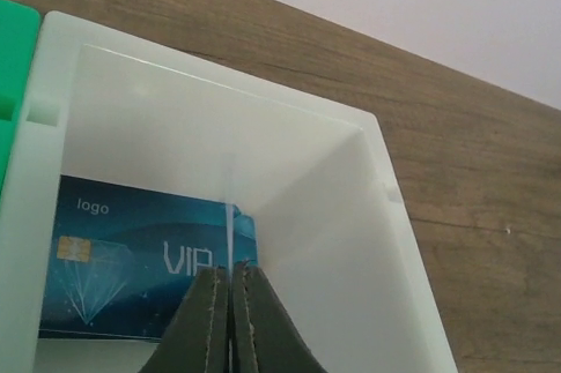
Suppose the blue credit card at (128,246) moved straight down the image without any sideways drift. Would it end up in the right half of the frame? -> no
Does the part of the white bin at (124,109) lie within pixel columns width / 2 to width? -> no
Gust hitting the white bin at (124,109) on its outward-facing side: would it move right or left in the photo? -> right
Suppose a fan blew on the blue credit card at (128,246) from the side that faces the centre of the picture. Which way would it get pushed, left or right? -> left
